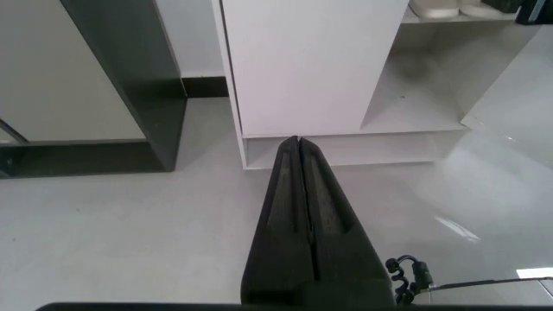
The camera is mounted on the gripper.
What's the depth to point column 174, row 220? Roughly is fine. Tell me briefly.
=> 59cm.
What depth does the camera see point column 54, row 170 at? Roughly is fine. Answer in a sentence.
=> It's about 63cm away.
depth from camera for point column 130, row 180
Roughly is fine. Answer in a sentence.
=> That's 64cm.
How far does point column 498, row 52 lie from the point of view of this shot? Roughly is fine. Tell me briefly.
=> Estimated at 45cm.
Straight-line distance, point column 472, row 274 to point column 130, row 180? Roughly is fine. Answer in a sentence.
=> That's roughly 73cm.
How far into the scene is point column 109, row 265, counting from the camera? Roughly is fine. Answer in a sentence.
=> It's roughly 55cm from the lens.
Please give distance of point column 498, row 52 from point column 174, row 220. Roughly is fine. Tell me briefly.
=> ~66cm
